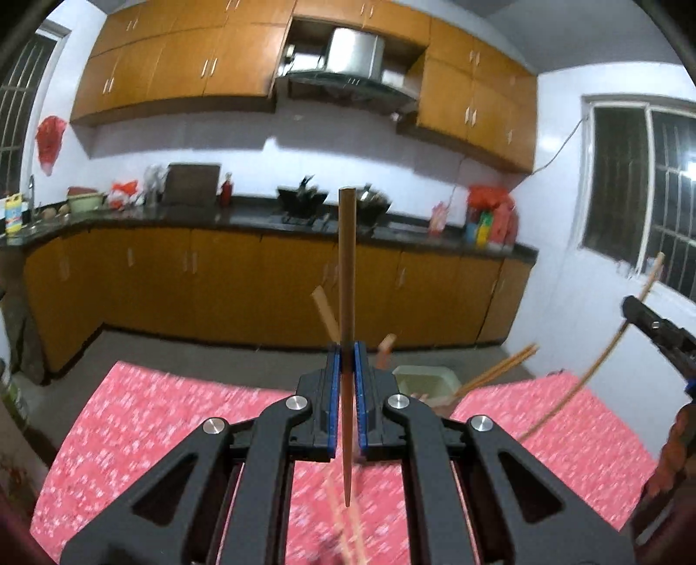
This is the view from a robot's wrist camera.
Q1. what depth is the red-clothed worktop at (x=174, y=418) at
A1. 32 centimeters

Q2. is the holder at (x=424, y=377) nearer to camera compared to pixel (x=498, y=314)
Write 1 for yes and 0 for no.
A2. 1

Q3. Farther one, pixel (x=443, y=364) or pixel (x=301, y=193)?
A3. pixel (x=443, y=364)

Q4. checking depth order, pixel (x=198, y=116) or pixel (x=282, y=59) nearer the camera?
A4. pixel (x=282, y=59)

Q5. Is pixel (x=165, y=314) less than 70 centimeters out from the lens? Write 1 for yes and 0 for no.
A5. 0

